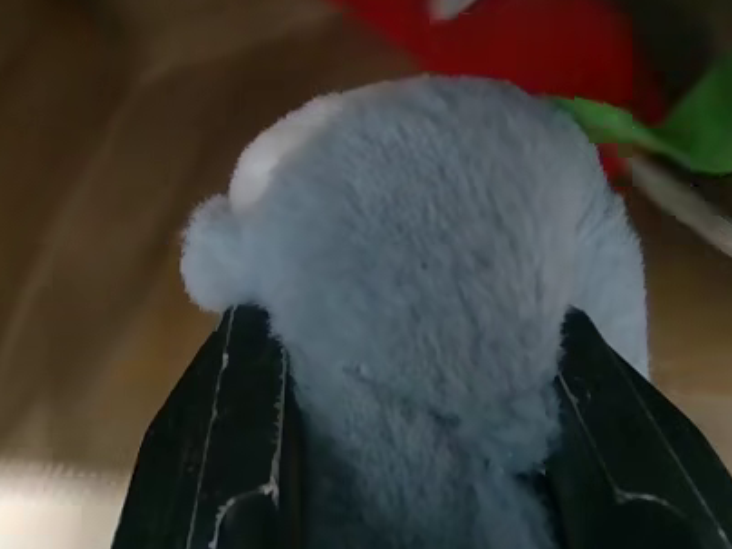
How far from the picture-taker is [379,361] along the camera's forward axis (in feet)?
0.230

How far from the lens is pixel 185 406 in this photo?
6.8 centimetres

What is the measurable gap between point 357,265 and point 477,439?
0.020m

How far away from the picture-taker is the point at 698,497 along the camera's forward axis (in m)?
0.063

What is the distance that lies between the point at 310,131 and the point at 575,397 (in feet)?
0.125

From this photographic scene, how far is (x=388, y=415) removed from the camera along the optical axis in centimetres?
7.0

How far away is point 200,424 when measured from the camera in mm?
66

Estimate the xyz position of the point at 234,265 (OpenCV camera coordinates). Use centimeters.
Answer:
(-1.5, -0.1, 8.0)

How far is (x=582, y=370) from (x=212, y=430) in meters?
0.035

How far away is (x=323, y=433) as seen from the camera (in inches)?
2.81

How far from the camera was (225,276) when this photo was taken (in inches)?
3.20

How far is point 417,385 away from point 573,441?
15mm

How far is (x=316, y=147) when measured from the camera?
7.6 cm

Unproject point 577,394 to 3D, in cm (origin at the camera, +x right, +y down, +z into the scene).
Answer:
(1.9, 1.1, 6.8)

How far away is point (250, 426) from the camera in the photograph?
0.214ft

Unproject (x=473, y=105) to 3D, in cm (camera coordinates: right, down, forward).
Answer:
(1.1, -1.8, 7.5)
